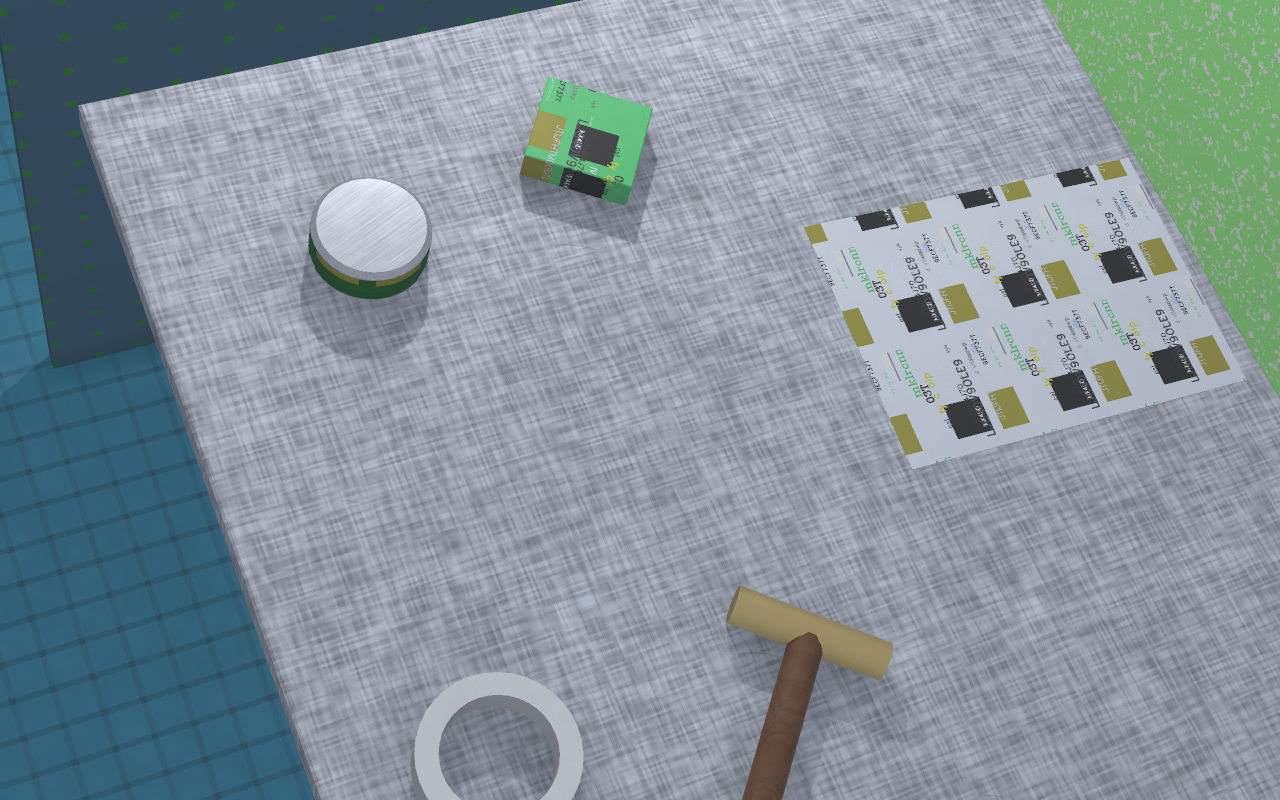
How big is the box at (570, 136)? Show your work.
Real size ≈ 8.2 cm
Edge pixels: (533, 125), (639, 157)
Size in the image = √((639 - 533)² + (157 - 125)²) = 111 px
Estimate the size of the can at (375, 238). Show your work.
Real size ≈ 8.4 cm
Edge pixels: (309, 233), (430, 243)
Size in the image = √((430 - 309)² + (243 - 233)²) = 121 px
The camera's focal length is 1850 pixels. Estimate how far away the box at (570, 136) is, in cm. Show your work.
Distance from the camera = focal length × real size / size in the image = 1850 × 8.2 / 111 = 136.7 cm
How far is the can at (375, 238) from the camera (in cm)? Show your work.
Distance from the camera = focal length × real size / size in the image = 1850 × 8.4 / 121 = 128.4 cm
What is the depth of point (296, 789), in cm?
203.4
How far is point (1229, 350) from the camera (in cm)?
143.7
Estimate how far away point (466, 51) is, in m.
1.42
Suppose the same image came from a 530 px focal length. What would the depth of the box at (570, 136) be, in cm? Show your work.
Distance from the camera = focal length × real size / size in the image = 530 × 8.2 / 111 = 39.2 cm
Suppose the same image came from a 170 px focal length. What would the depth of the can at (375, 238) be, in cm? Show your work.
Distance from the camera = focal length × real size / size in the image = 170 × 8.4 / 121 = 11.8 cm
